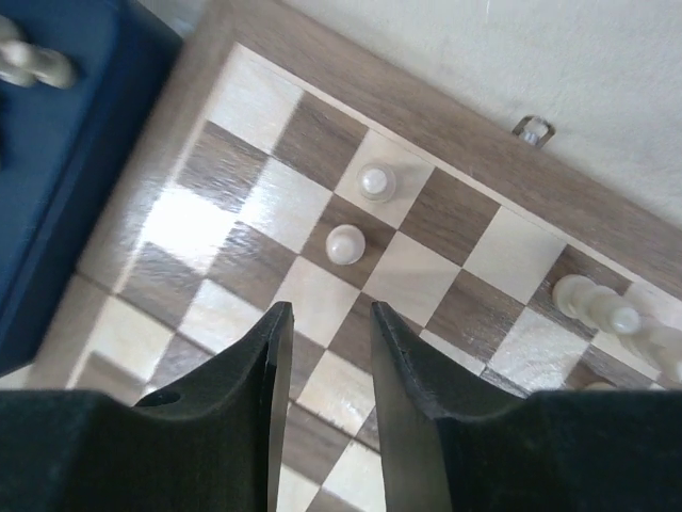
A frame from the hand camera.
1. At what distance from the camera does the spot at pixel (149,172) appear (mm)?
198
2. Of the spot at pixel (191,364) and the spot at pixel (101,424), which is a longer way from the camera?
spot at pixel (191,364)
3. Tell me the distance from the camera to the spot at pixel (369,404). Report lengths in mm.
201
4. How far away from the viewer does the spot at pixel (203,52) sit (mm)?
191
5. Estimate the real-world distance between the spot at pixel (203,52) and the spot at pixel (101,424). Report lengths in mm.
187
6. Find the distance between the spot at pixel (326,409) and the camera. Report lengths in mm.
203
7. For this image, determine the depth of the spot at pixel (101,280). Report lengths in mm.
206
